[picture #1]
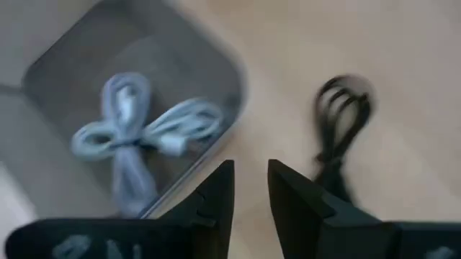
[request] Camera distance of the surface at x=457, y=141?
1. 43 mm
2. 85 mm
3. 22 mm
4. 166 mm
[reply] 4.
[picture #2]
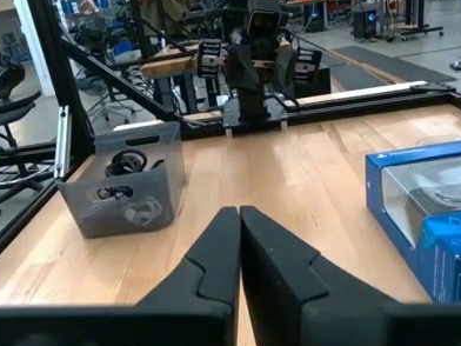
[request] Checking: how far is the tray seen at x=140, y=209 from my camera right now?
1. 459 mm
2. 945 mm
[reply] 1.
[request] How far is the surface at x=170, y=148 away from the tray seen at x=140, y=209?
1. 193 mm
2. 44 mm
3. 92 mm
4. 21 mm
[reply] 3.
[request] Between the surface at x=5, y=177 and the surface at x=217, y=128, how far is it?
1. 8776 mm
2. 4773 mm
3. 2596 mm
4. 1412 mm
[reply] 3.
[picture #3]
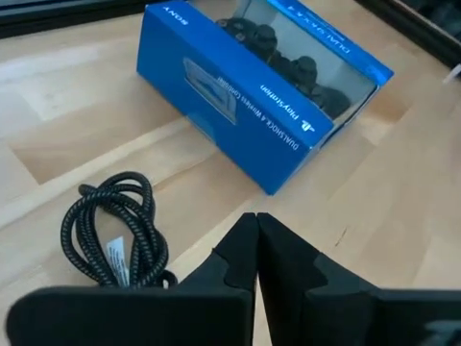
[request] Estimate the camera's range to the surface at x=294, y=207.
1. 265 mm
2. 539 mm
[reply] 1.
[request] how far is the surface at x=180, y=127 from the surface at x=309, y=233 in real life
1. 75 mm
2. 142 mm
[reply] 2.
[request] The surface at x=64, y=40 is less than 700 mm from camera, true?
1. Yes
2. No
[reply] 1.
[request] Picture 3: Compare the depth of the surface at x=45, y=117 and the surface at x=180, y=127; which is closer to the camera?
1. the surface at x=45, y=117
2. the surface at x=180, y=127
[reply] 1.
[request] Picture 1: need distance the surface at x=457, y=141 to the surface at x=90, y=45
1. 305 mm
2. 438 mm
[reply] 1.
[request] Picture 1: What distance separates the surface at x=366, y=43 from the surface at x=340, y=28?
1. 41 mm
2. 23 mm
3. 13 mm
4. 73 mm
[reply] 2.
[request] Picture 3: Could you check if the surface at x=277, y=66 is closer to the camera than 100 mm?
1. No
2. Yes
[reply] 1.
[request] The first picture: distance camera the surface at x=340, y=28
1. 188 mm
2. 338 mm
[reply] 1.
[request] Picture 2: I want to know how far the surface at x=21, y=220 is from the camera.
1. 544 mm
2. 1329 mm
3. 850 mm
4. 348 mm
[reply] 1.
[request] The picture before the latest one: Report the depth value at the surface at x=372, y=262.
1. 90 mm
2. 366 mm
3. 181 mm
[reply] 2.
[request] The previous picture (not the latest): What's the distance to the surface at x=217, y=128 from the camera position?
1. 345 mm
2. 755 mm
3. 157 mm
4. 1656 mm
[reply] 2.
